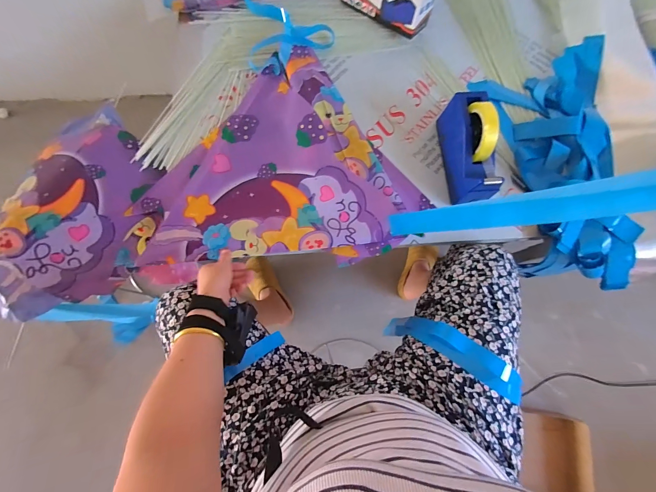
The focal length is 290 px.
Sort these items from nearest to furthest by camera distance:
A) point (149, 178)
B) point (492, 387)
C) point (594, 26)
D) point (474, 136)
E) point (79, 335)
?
point (492, 387)
point (474, 136)
point (149, 178)
point (594, 26)
point (79, 335)

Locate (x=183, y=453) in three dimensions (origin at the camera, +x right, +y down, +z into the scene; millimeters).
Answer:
(-133, 190, 269)

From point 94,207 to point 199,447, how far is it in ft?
1.77

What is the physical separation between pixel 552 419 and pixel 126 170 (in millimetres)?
1406

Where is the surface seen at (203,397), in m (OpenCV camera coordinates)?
(-0.142, 0.174, 0.336)

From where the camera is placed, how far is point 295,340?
40.28 inches

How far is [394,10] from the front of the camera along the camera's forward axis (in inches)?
26.75

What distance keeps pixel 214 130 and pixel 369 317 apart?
75.2 centimetres

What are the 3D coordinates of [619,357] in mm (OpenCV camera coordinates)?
(1038, 398, 1043)

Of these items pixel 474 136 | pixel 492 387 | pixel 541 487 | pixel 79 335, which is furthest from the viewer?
pixel 79 335

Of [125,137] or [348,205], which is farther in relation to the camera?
[125,137]

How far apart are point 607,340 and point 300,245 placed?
3.894 feet

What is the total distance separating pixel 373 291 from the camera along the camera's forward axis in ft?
3.46

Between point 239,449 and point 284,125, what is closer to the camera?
point 239,449

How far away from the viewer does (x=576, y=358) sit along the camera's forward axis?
39.41 inches

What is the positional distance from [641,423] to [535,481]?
447 millimetres

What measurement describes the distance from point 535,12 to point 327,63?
579mm

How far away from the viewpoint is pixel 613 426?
0.99 metres

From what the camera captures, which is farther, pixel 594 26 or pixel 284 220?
pixel 594 26

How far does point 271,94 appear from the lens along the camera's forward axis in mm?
660

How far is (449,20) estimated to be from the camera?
749 mm

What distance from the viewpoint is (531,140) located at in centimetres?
66.3

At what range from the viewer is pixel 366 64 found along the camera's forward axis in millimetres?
693
